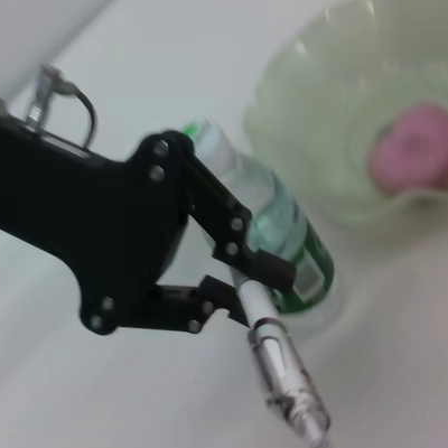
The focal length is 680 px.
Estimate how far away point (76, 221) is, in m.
0.265
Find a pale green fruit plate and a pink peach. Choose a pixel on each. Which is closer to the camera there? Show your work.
Pale green fruit plate: pixel (327, 130), depth ~ 55.7 cm
Pink peach: pixel (426, 147), depth ~ 45.0 cm
Compare the depths: 45.0 < 55.7
Answer: pink peach
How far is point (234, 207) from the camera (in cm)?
27.2
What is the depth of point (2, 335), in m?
0.624
